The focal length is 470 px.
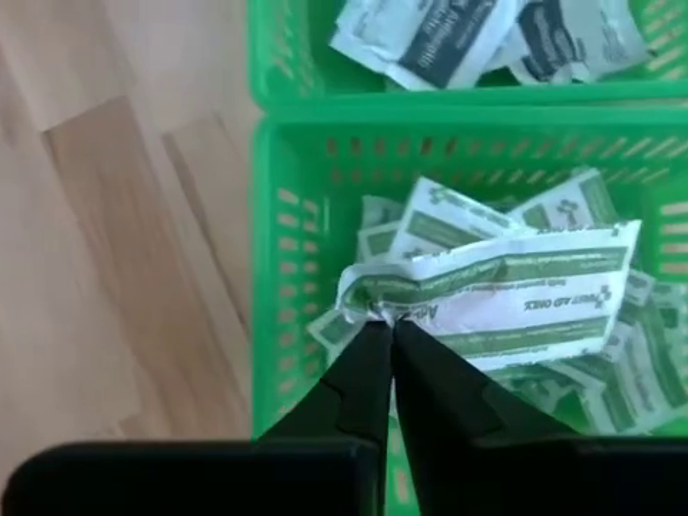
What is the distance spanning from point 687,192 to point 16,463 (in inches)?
10.53

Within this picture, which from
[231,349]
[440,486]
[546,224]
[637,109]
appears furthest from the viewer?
[231,349]

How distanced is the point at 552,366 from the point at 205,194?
0.142 meters

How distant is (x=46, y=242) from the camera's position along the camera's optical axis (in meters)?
0.183

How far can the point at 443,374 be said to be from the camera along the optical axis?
0.075 meters

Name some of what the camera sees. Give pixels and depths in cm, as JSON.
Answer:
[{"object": "crumpled green-and-white strip packet", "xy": [493, 288], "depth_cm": 11.7}, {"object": "green bin", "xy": [316, 144], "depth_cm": 13.3}]

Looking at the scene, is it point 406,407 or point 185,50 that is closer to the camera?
point 406,407

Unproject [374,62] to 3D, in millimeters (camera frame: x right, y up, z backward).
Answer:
(11, 72, -169)

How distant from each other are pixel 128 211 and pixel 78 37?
2.89 inches

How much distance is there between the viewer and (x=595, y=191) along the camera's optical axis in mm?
148

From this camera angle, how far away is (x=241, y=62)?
0.184 meters

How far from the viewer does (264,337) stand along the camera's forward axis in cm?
12.2

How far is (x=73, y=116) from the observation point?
18.5 cm

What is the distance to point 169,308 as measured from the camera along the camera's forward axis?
7.16 inches

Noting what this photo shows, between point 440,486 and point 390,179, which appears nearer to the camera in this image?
point 440,486

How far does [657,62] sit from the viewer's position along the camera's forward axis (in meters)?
0.169

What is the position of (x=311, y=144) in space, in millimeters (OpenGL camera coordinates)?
(-9, 32, -132)

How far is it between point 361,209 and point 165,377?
0.330ft
